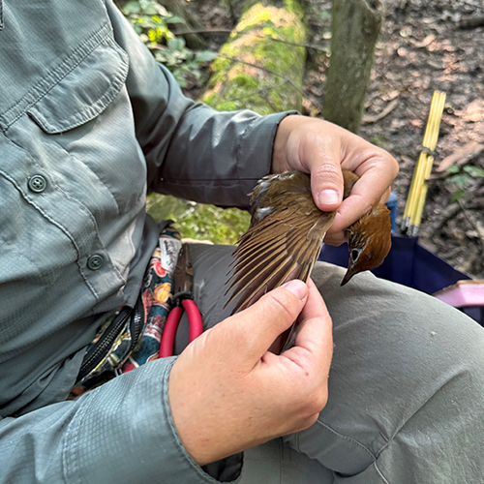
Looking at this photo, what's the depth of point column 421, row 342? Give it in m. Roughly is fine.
approx. 0.52 metres
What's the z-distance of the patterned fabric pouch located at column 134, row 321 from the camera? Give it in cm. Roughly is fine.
approx. 55 centimetres
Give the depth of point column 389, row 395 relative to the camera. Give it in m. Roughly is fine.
approx. 0.50 metres
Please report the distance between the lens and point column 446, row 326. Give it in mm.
approx. 525 millimetres
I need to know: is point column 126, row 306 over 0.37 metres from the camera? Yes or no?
yes
